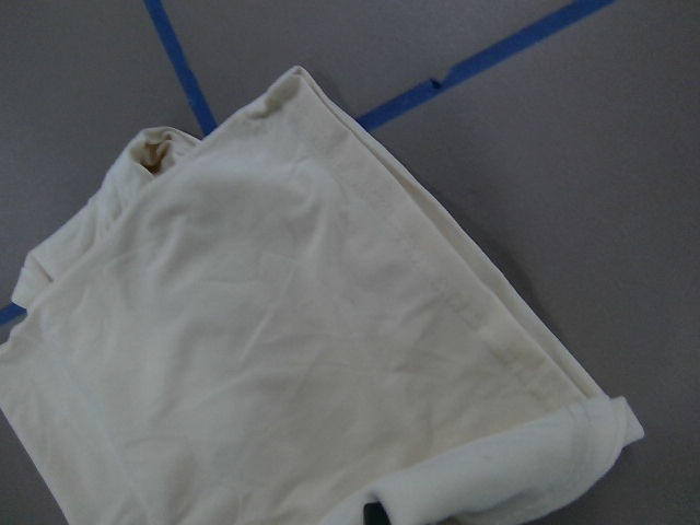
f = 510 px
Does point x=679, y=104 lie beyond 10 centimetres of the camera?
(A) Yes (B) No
A

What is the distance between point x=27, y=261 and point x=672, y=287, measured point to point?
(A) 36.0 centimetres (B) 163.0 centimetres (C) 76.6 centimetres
A

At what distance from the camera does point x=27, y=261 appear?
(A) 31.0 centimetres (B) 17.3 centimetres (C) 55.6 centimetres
A

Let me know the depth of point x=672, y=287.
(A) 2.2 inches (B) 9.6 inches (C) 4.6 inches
B

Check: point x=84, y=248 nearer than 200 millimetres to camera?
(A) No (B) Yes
A

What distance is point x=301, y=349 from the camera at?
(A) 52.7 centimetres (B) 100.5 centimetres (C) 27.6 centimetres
C

